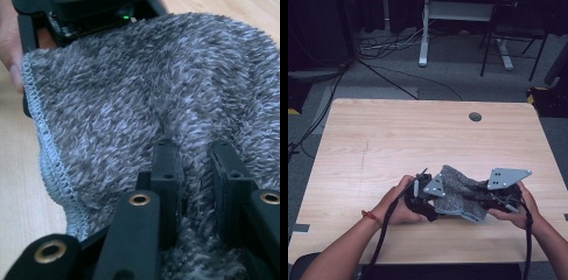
What is the distance between the camera and the point at [225, 217]? 74 mm
Estimate how far from the lens the point at [150, 111] is. 116 mm
What's the camera depth reading for the point at [220, 155]? 84 mm
Is the point at [153, 238] in front of the point at [248, 101], as seen from the camera? yes
Report the depth value at the point at [150, 150]. 106 mm
Estimate the camera's range to the point at [206, 162]. 90 mm
Based on this photo, what's the distance between the point at [150, 150] and the point at [248, 101]? 49 mm
